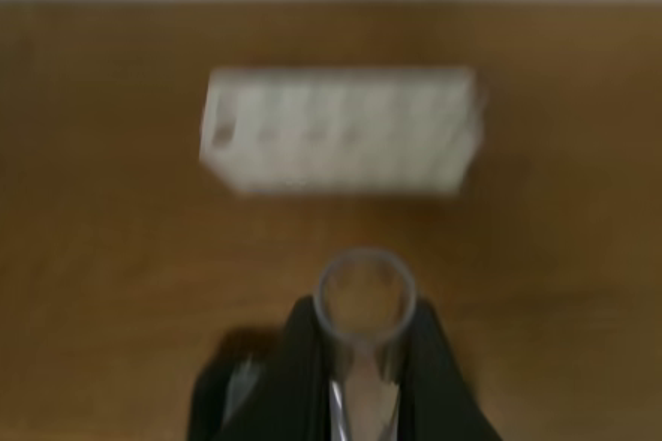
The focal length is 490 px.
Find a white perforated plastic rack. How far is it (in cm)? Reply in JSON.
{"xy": [361, 131], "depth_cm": 31.7}
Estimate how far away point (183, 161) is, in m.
0.408
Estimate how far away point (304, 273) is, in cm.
37.4
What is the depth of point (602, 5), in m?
0.427
